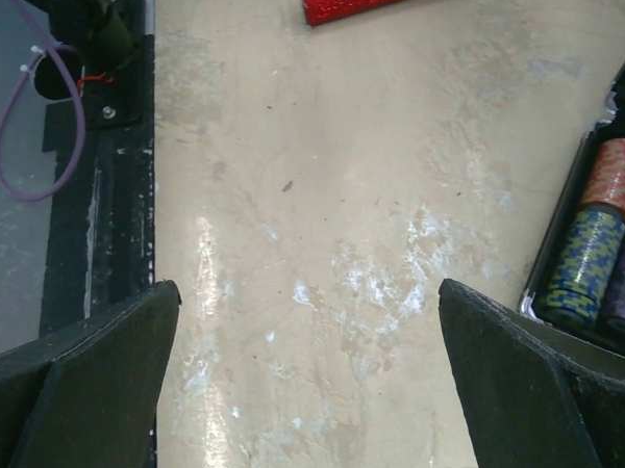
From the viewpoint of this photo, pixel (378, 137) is 468 mm away.
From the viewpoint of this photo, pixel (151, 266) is 443 mm away.
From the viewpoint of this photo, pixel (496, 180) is 437 mm away.
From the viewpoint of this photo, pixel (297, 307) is 414 mm away.
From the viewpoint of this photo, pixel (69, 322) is 426 mm away.
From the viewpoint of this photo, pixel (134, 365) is 111 mm away.
